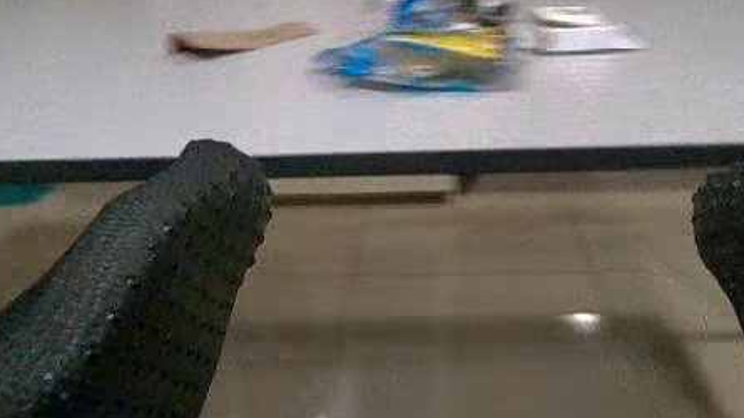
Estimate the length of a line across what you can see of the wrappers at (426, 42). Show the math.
Real size ~ 13.5 cm
Opposite edges: (351, 42), (514, 42)
Size in pixels = 514 - 351 = 163 px
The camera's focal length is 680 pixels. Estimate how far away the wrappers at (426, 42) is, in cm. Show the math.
Distance = focal length * real size / size in pixels = 680 * 13.5 / 163 = 56.3 cm
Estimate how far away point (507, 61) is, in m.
0.596
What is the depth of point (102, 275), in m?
0.064
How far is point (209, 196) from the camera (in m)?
0.078
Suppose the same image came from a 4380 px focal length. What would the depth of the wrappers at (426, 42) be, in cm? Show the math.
Distance = focal length * real size / size in pixels = 4380 * 13.5 / 163 = 362.8 cm
